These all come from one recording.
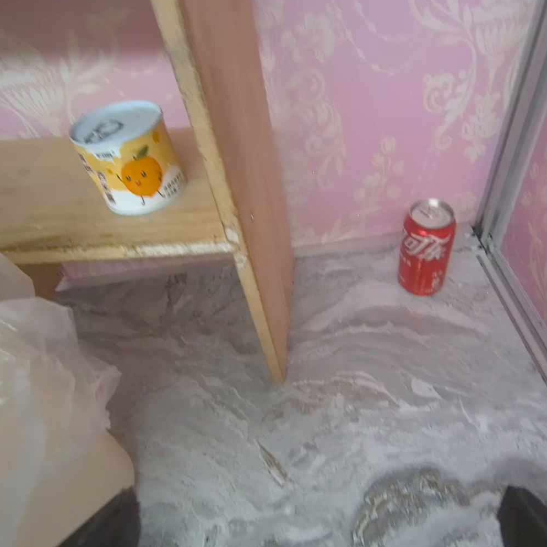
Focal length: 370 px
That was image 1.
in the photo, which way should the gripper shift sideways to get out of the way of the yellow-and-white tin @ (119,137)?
right
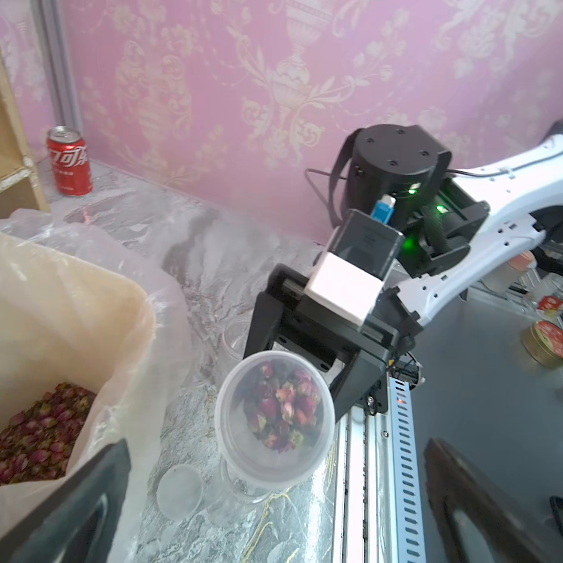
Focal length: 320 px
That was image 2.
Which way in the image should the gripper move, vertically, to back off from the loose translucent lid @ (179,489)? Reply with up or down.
up
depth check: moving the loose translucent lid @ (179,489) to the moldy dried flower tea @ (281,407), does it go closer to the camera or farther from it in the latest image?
closer
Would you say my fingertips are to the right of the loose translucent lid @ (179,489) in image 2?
yes
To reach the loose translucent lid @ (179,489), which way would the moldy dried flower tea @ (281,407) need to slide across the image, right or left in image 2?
left
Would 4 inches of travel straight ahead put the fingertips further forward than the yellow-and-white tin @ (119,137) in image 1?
no
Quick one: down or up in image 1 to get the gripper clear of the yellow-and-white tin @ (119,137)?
down
